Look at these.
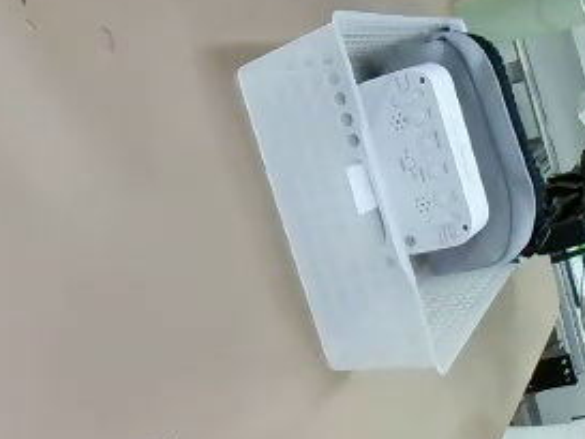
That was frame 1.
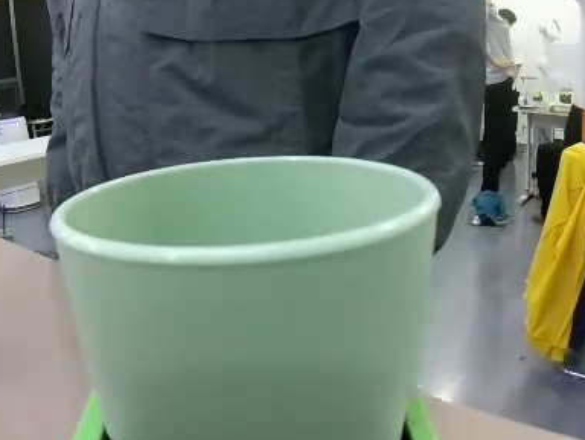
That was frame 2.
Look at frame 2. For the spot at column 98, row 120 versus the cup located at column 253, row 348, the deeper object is the spot at column 98, row 120.
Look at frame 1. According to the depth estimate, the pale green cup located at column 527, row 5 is 86.4 cm from the camera.
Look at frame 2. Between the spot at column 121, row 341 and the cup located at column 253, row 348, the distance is 2.3 cm.
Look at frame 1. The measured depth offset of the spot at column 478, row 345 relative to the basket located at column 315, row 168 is 27.5 cm.
